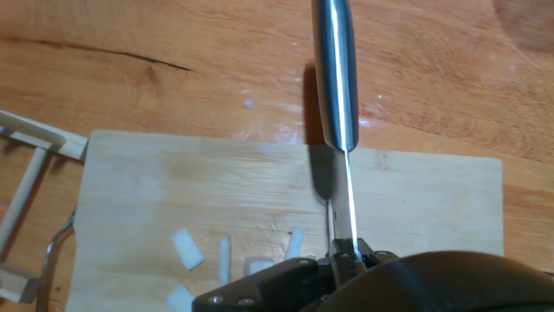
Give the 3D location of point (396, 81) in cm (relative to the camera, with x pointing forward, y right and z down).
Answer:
(34.4, 10.0, -6.7)

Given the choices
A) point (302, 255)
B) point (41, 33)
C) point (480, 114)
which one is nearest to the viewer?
point (302, 255)

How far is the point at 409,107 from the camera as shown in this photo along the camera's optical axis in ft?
1.110

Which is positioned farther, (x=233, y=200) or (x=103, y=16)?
(x=103, y=16)

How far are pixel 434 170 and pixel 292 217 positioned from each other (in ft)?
0.387

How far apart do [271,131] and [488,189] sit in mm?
179

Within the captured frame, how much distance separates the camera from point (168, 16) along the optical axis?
0.364 m

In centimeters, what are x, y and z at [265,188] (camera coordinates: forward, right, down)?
(31.0, -1.4, 2.5)

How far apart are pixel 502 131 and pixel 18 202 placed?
405 millimetres

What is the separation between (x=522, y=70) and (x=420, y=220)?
16.6 cm

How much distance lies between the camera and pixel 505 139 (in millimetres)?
330

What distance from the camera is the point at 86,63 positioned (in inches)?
14.05

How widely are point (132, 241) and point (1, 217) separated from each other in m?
0.124

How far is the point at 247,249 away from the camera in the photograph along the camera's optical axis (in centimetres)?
30.0

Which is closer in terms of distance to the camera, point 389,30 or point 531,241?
point 531,241

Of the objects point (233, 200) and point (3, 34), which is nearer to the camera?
point (233, 200)

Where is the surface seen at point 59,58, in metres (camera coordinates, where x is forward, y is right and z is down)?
(0.359, -0.204, -0.090)

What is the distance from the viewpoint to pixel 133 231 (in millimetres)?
306

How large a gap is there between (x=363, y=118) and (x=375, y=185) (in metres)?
0.063

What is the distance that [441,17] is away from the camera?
0.354 m

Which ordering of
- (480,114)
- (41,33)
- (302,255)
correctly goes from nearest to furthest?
(302,255) → (480,114) → (41,33)

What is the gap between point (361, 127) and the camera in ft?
1.103

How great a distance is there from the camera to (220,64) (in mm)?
353
